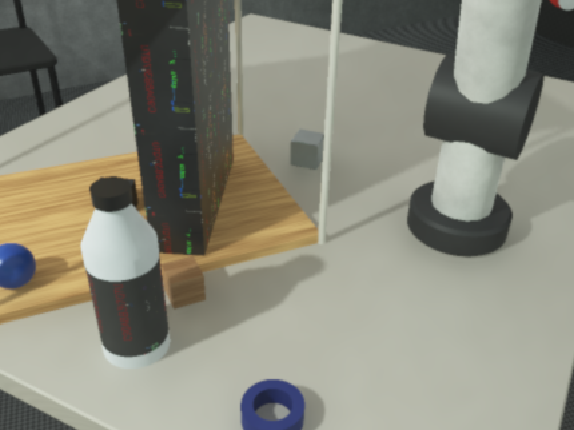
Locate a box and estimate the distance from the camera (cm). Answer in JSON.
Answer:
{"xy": [179, 99], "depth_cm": 56.7}

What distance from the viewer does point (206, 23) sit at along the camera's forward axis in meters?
0.60

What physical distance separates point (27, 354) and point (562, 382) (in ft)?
1.57

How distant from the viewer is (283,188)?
78.1cm

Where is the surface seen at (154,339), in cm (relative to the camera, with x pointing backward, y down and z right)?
(-54.7, 10.8, -11.5)

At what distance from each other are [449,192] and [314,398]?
11.16 inches

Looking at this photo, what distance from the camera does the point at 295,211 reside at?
74.1 centimetres

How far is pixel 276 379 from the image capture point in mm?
522

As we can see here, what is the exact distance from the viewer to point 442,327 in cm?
60.2

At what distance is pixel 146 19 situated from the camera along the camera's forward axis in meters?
0.53

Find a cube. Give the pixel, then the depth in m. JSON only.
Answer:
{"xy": [183, 282], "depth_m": 0.604}

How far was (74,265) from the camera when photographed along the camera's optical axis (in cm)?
65.2

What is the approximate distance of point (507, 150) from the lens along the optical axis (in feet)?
2.03

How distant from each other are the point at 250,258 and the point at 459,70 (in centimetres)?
28.9

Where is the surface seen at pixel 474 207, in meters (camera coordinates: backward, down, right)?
(-0.683, -0.008, 0.206)
